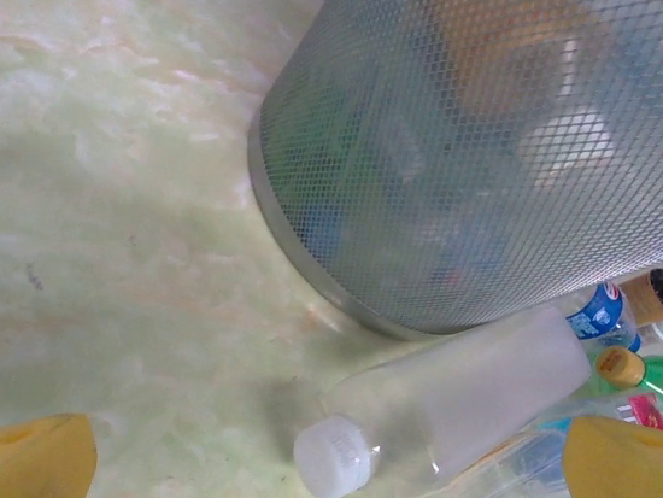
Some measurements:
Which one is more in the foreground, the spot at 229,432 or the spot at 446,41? the spot at 446,41
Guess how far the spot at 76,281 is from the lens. 7.8 in
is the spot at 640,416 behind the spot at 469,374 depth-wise yep
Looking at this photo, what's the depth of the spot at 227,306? 9.2 in
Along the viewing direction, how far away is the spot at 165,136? 10.3 in
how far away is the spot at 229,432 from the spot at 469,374 4.7 in
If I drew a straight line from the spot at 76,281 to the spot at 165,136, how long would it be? 3.9 in
